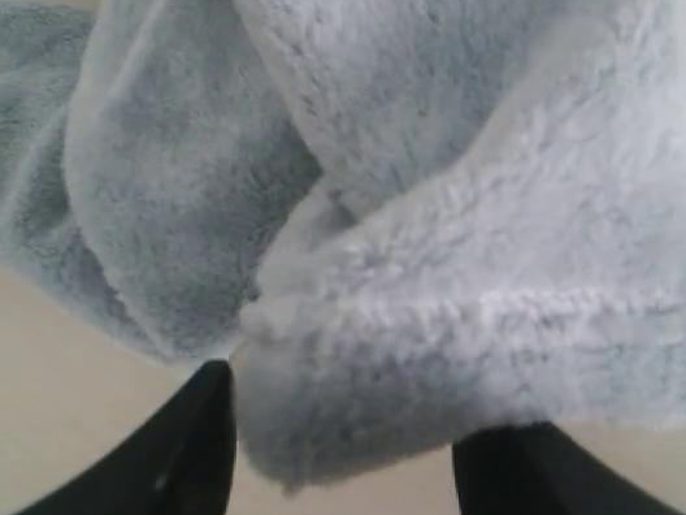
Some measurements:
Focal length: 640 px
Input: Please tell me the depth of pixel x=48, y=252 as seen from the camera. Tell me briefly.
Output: Somewhere near 166mm.
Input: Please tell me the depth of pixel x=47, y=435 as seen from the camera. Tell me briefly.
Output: Roughly 196mm from the viewpoint.
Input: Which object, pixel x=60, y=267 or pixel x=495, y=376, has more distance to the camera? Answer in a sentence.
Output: Pixel x=60, y=267 is farther.
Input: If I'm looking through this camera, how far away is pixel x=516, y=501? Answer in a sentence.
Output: I'd estimate 85mm.
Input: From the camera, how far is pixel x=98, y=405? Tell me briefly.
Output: 196mm, roughly.
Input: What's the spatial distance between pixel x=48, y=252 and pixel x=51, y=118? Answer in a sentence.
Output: I'd say 46mm.
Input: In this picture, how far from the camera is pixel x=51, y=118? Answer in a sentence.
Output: I'd say 188mm.
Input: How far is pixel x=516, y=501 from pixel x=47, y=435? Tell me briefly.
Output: ~158mm
